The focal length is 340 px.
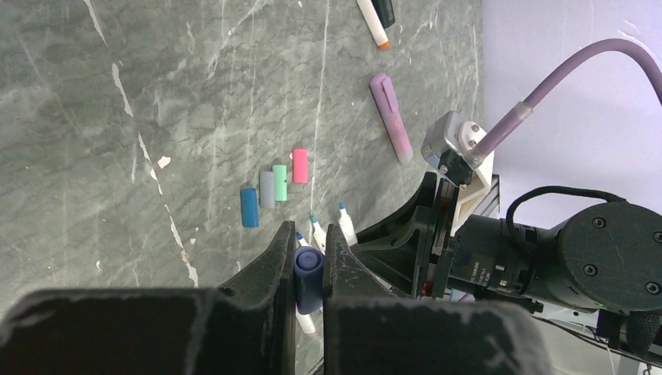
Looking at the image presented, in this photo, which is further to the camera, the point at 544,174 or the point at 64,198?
the point at 544,174

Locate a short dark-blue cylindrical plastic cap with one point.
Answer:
(307,269)

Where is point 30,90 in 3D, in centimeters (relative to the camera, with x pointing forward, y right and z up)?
(17.0, -15.3, 5.1)

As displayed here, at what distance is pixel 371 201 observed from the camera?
0.400 m

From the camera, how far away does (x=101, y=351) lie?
3.1 cm

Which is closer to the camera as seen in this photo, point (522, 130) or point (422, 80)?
point (422, 80)

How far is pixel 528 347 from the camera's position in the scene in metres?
0.032

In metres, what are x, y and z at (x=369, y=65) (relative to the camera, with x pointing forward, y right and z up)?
(0.368, 0.043, 0.136)

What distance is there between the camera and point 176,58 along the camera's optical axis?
0.220m

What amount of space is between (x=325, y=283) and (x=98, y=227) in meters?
0.179

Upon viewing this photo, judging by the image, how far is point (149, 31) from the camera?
207mm

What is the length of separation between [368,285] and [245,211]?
202 mm

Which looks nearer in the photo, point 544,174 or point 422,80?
point 422,80

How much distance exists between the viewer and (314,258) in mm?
108

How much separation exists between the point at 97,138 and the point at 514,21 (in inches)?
26.82

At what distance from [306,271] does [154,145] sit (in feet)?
0.539

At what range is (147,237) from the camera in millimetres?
220

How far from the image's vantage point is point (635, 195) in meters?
0.584
